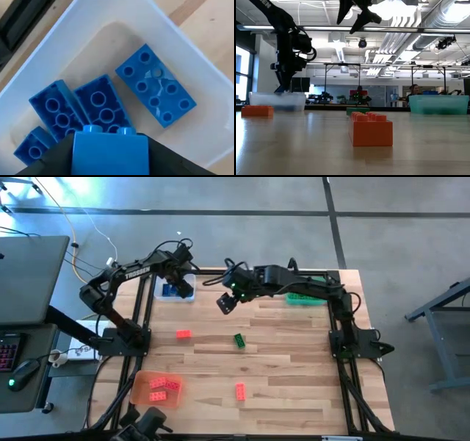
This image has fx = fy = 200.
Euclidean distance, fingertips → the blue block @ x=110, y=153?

It measures 25 millimeters.

